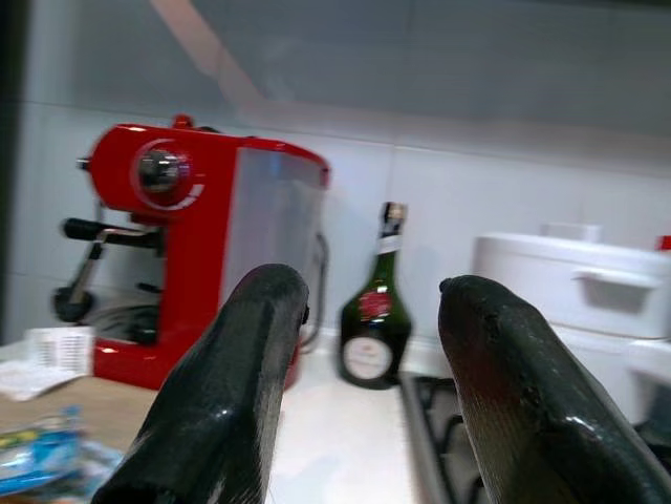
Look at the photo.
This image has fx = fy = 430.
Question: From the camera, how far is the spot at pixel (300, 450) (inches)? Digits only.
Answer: 14.8

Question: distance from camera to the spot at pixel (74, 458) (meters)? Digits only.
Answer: 0.248

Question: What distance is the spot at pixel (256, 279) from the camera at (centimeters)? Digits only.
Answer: 8.6

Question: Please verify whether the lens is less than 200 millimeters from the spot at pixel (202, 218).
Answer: no

